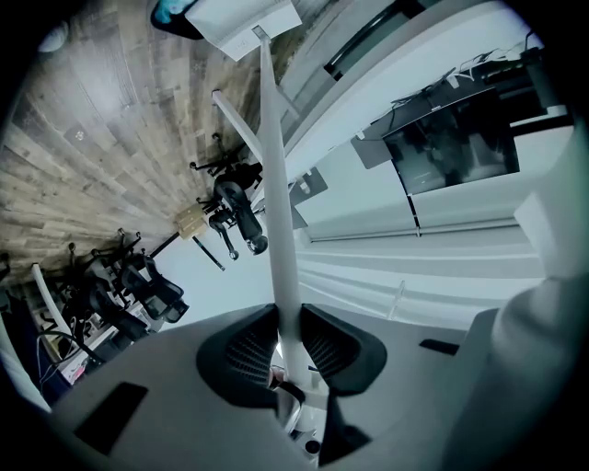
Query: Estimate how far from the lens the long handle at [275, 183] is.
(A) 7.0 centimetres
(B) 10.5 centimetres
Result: (B) 10.5 centimetres
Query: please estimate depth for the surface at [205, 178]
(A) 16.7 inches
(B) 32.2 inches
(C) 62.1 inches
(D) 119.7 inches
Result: (C) 62.1 inches
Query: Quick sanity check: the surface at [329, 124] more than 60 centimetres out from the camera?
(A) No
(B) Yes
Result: (A) No
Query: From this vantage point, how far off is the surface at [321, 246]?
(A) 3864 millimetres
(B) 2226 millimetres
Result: (B) 2226 millimetres
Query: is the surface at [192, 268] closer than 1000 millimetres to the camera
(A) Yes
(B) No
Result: (B) No
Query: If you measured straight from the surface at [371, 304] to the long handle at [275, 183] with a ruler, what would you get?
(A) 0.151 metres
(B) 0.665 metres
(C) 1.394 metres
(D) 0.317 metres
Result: (C) 1.394 metres
